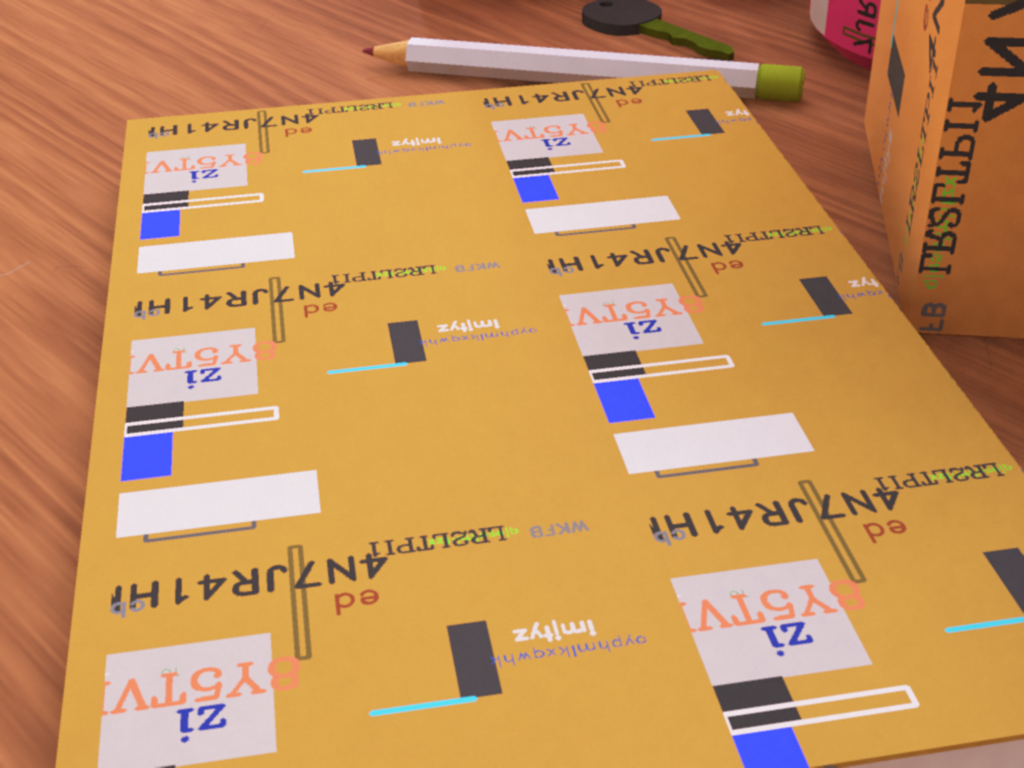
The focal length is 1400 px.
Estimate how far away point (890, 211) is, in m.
0.297
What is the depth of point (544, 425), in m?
0.222
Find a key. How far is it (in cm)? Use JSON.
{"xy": [648, 25], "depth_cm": 39.5}
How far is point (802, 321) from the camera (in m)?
0.246
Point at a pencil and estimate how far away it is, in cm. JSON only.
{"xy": [582, 65], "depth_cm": 36.3}
